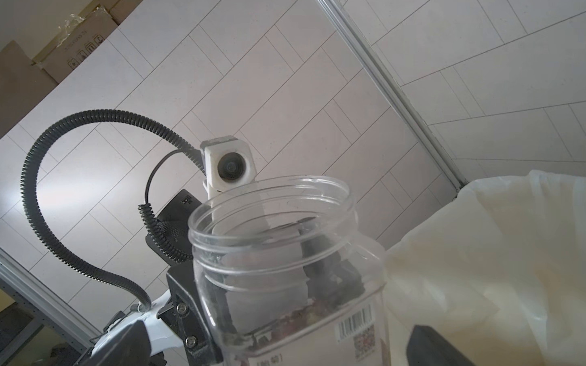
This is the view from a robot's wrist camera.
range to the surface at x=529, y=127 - 54.8 cm
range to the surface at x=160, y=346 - 34.8 cm
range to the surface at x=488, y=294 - 33.2 cm
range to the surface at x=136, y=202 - 71.1 cm
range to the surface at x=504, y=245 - 29.8 cm
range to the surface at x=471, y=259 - 31.4 cm
